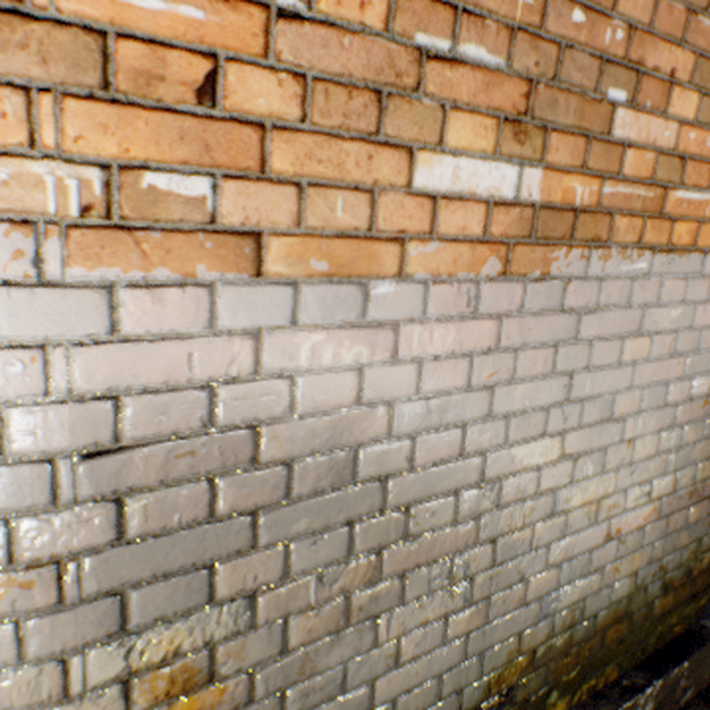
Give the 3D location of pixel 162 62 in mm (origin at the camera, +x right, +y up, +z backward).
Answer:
(-282, 448, -1028)

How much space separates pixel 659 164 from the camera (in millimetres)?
1708

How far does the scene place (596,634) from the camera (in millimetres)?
2165

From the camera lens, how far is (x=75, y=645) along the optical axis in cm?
121

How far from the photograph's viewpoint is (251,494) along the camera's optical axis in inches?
51.7

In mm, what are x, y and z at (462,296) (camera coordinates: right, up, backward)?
(261, 137, -1464)

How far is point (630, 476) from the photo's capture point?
6.72 feet

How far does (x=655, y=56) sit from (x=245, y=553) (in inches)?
62.4

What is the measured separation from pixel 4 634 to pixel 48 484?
0.27 m

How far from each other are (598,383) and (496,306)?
536 millimetres

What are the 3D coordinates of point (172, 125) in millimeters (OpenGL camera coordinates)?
(-276, 364, -1061)

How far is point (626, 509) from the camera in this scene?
2.08 metres

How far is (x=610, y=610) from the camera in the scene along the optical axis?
2.18 m

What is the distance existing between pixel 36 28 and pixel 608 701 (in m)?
2.53

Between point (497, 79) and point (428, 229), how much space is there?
14.3 inches

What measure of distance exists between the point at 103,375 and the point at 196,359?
0.15 meters

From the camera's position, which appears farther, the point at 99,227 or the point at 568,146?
the point at 568,146

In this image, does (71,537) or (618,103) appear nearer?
(71,537)

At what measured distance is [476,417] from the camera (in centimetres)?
159

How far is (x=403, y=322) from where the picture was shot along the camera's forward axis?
1.40 meters

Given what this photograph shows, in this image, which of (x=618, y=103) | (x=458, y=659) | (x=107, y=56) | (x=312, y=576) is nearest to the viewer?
(x=107, y=56)

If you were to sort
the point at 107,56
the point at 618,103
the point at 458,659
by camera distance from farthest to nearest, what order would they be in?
1. the point at 458,659
2. the point at 618,103
3. the point at 107,56

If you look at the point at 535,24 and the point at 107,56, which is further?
the point at 535,24
